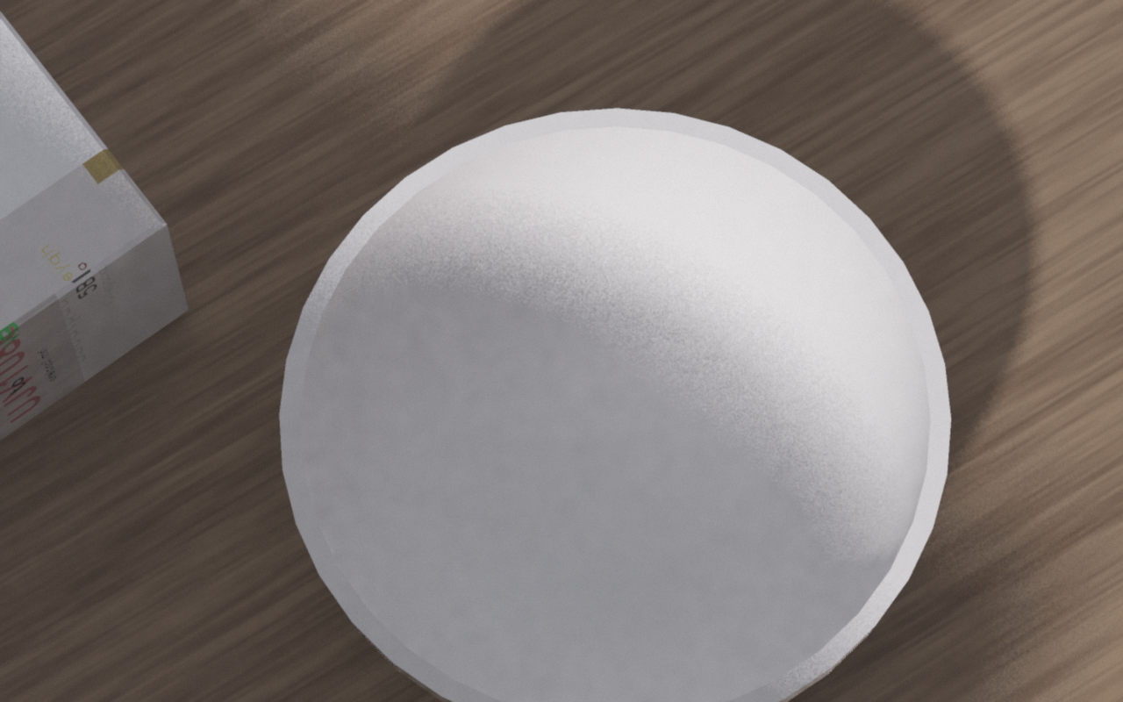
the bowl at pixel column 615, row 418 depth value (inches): 26.8
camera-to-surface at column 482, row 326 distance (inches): 26.9
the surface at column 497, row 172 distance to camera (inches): 26.4
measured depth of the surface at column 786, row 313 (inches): 26.7
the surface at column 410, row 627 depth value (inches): 25.8
